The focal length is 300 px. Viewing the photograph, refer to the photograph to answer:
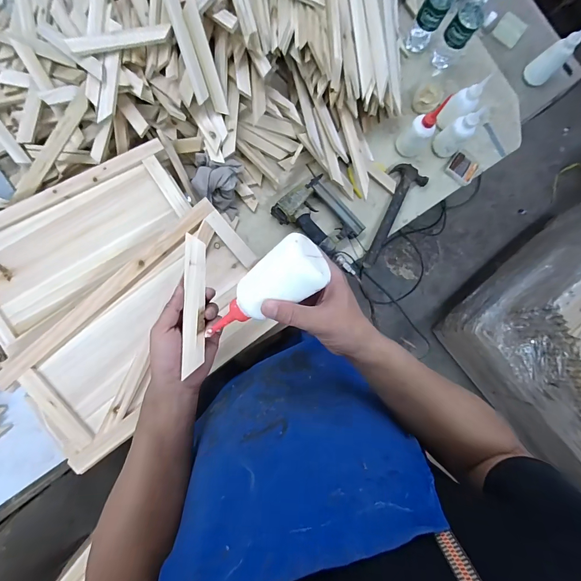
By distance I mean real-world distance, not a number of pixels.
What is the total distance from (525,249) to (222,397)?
1.567 m

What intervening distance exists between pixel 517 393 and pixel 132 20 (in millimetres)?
1594

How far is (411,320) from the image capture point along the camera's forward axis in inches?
55.07

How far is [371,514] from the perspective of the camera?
0.682 feet

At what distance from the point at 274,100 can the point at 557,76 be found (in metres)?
0.803

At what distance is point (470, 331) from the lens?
1.182 meters

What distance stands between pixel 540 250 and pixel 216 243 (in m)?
1.426

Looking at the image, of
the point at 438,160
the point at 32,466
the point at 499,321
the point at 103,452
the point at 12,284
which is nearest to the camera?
the point at 103,452

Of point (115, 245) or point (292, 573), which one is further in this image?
point (115, 245)

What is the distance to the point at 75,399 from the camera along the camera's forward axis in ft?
1.662

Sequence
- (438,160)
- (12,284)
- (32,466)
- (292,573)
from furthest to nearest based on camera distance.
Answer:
1. (438,160)
2. (32,466)
3. (12,284)
4. (292,573)

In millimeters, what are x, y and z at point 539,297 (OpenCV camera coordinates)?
(840, 23, 1037)

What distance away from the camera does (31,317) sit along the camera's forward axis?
58.1cm

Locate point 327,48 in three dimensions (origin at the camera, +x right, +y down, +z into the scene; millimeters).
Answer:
(77, -513, 661)

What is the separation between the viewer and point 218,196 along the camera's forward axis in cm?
70.0

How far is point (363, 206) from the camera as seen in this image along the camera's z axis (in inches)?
30.76

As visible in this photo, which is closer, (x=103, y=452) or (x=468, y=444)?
(x=468, y=444)

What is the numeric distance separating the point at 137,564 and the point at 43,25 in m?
0.941

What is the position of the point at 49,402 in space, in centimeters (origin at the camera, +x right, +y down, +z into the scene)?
(-40.4, 18.7, 50.1)

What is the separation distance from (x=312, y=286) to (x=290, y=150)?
21.91 inches

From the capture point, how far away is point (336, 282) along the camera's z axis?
1.078 ft

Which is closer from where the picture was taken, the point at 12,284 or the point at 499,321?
the point at 12,284

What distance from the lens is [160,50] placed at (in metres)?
0.600
